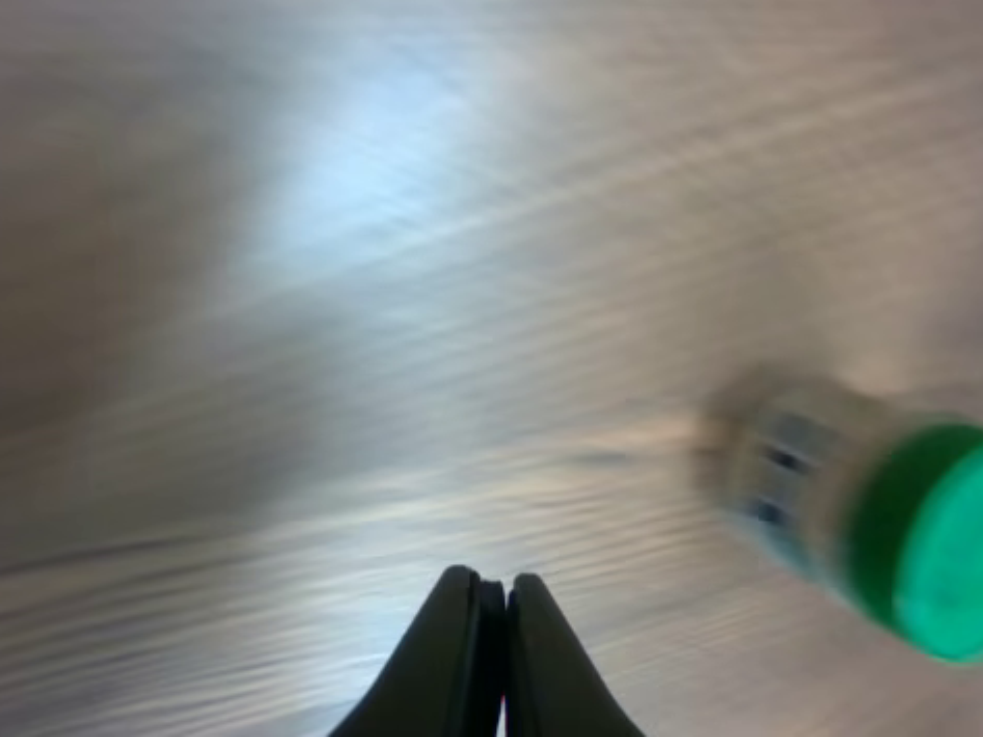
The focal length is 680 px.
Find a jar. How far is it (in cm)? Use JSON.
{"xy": [911, 505], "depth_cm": 19.5}
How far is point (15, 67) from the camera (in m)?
0.17
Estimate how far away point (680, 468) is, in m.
0.25
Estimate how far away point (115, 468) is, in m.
0.19
